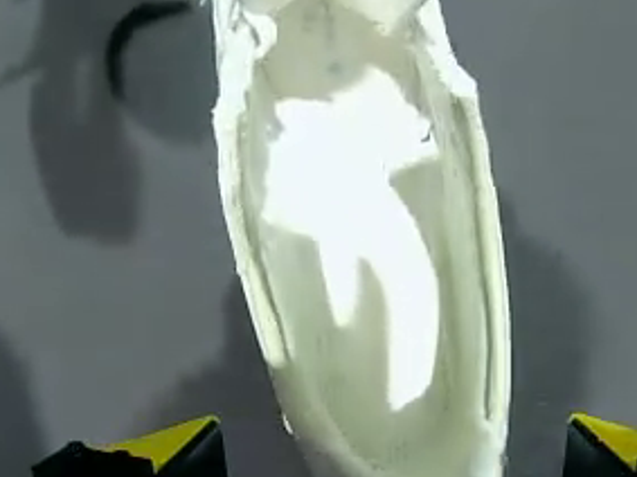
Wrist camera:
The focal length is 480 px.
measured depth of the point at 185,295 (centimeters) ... 22.7
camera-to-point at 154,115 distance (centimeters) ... 23.9
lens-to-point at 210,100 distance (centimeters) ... 23.6
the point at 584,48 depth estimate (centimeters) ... 22.2
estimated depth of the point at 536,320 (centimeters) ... 21.0
